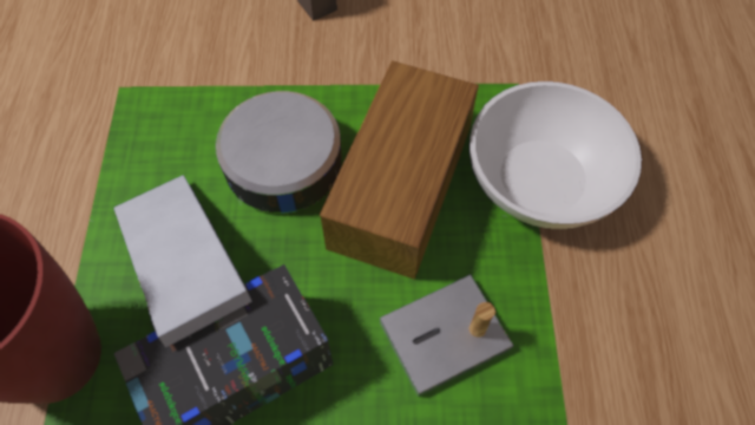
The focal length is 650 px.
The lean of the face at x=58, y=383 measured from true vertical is 9°.
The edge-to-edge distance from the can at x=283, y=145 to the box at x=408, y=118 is 1.2cm.
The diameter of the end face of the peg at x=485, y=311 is 1.1cm.
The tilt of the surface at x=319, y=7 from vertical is 0°.
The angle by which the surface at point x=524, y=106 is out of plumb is 28°.
